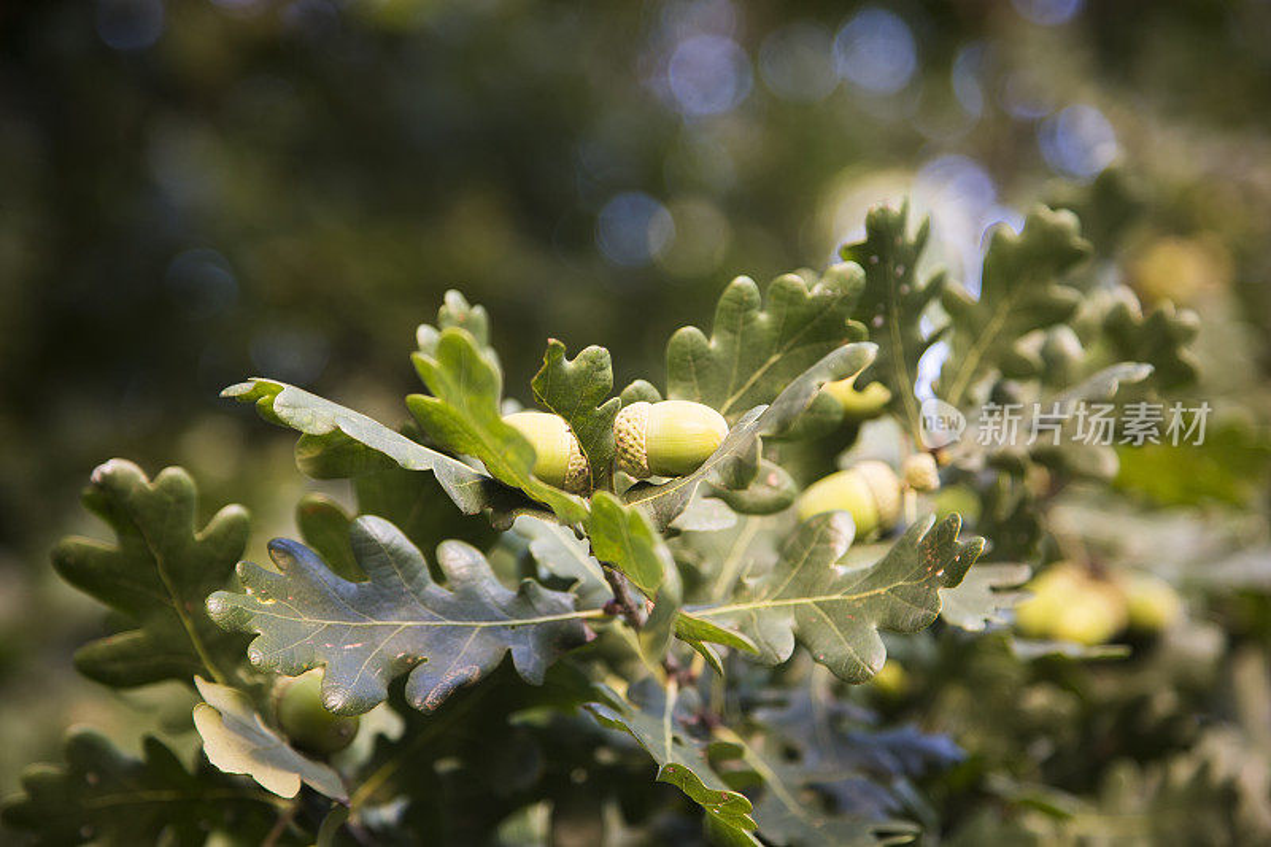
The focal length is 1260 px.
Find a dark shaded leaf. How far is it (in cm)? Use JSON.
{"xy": [396, 618], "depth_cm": 27.7}
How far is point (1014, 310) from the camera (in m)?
0.359
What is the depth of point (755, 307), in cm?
30.4
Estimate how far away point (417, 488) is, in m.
0.310
